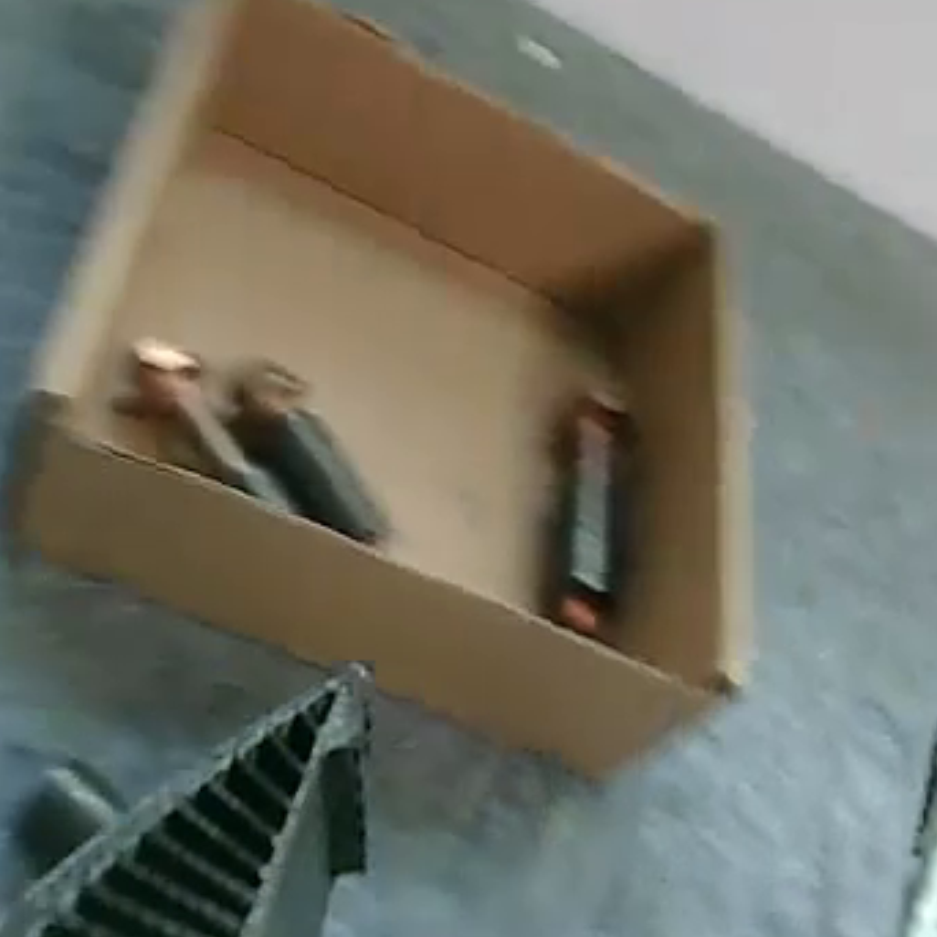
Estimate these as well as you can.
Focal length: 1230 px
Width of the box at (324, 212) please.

6.1 inches.

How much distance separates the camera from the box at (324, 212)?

13.5 inches.

